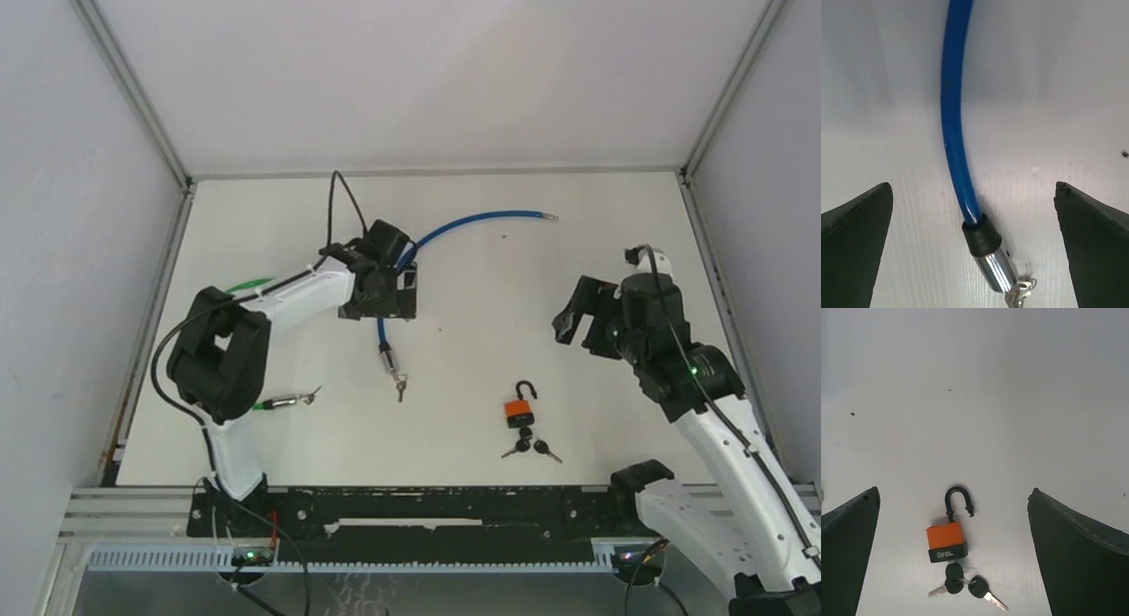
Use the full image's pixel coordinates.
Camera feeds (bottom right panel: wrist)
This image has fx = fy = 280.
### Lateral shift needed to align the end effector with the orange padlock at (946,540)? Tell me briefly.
Laterally, the orange padlock at (946,540) lies away from the gripper tips by 0.010 m left.

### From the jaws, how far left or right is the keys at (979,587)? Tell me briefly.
Laterally, the keys at (979,587) lies away from the gripper tips by 0.029 m right.

